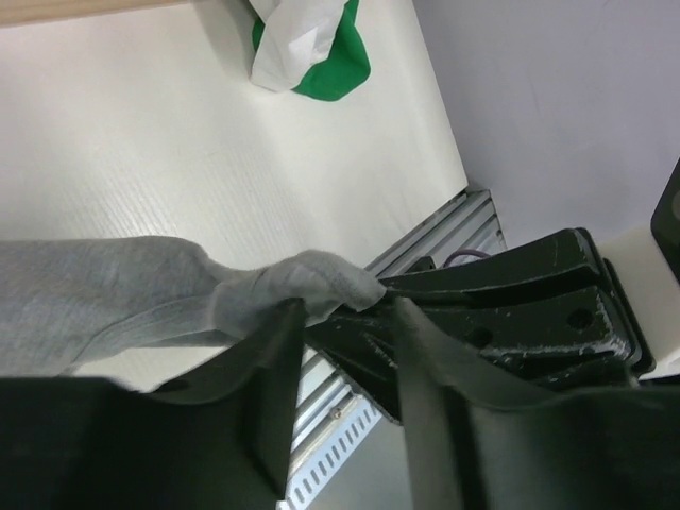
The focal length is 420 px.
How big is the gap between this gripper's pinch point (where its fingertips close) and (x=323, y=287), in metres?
0.012

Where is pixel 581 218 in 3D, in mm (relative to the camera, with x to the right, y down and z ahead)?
(346, -55, 603)

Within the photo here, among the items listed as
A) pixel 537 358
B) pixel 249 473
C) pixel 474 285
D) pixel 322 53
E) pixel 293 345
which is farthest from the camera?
pixel 322 53

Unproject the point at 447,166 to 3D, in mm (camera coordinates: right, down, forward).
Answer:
(151, -132, 613)

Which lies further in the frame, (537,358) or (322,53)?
(322,53)

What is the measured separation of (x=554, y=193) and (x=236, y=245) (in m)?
0.482

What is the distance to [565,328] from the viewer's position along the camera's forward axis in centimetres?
13.6

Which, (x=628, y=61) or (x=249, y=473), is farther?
(x=628, y=61)

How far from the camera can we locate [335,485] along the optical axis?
0.422m

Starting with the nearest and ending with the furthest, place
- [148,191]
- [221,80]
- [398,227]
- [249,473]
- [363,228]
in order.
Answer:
[249,473], [148,191], [221,80], [363,228], [398,227]

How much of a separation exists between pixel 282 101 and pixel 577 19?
1.236ft

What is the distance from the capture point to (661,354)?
13.7 cm

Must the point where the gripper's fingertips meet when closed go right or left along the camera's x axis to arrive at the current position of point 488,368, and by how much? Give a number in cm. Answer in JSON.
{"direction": "right", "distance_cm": 2.8}

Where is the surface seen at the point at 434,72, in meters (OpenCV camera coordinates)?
(0.129, -0.266, 0.601)

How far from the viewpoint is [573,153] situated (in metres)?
0.567

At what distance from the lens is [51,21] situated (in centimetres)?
27.4

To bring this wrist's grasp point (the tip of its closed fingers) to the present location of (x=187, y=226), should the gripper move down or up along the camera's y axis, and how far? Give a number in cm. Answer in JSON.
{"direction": "up", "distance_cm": 4.2}

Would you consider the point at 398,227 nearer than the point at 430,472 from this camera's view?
No

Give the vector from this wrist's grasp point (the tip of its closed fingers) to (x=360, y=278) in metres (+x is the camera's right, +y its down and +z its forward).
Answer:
(0.005, -0.010, 0.011)

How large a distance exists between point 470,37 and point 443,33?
0.039 m

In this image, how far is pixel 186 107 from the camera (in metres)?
0.336

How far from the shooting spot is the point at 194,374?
0.266ft

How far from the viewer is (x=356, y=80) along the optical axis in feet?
1.412

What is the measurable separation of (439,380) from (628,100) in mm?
576

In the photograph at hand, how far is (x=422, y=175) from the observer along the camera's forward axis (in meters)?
0.564

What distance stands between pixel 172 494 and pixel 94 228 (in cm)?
28.5

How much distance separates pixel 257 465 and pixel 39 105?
0.975 ft
